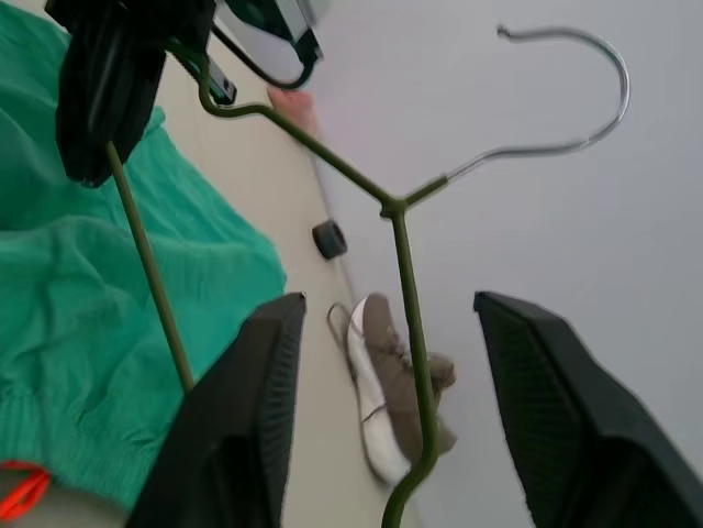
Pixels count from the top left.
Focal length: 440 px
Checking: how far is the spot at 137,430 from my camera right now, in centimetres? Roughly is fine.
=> 23 centimetres
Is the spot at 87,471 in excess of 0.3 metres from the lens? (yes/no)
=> No
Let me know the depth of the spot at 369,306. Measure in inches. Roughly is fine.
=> 26 inches
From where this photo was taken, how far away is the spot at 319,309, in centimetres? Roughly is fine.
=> 61 centimetres
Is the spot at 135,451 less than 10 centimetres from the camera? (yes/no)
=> No
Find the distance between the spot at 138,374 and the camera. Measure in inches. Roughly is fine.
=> 9 inches
